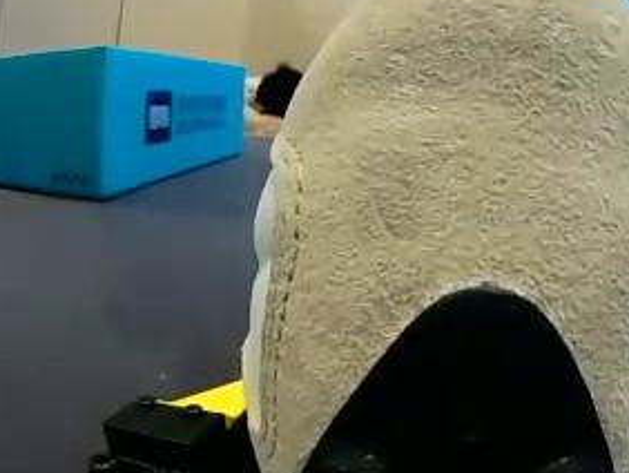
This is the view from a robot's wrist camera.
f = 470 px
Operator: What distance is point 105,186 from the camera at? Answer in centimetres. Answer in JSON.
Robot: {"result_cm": 41.9}
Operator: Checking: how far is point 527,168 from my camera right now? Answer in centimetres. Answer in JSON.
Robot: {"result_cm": 5.2}
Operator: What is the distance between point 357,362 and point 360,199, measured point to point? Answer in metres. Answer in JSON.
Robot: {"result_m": 0.020}
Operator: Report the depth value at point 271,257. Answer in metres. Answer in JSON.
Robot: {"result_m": 0.065}
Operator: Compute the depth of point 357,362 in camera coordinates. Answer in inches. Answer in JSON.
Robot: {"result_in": 2.2}
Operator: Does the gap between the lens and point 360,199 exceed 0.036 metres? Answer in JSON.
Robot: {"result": true}
